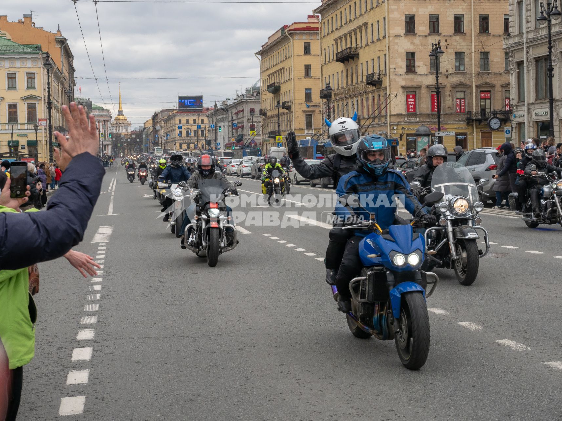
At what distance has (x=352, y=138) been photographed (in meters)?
7.20

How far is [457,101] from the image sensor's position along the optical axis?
66.2 m

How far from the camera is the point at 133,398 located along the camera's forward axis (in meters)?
5.04

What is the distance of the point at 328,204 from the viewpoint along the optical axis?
26.1 metres

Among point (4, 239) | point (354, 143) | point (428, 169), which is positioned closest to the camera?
point (4, 239)

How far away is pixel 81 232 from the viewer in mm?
2531

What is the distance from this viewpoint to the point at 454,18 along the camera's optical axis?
219ft

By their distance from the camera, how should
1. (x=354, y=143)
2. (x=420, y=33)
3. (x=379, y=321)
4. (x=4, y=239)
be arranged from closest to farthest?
(x=4, y=239) < (x=379, y=321) < (x=354, y=143) < (x=420, y=33)

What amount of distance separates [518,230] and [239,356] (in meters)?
10.9

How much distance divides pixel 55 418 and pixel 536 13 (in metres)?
45.5

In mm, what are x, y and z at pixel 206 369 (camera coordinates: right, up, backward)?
(-519, -1114, -5725)

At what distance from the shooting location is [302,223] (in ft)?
61.1

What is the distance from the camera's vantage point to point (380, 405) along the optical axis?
4.77 m

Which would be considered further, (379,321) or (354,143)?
(354,143)

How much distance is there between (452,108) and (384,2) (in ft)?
33.5

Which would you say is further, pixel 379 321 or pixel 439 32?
pixel 439 32

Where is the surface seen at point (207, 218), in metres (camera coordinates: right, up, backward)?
(-1.05, -0.11, -11.78)

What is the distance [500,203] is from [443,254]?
13.2 metres

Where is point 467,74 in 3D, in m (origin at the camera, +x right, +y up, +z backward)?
(15.10, 11.03, -66.36)

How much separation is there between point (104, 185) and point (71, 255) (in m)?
52.2

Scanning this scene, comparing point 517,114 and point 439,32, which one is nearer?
point 517,114

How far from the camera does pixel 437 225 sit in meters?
9.73

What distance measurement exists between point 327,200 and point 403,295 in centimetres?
2268
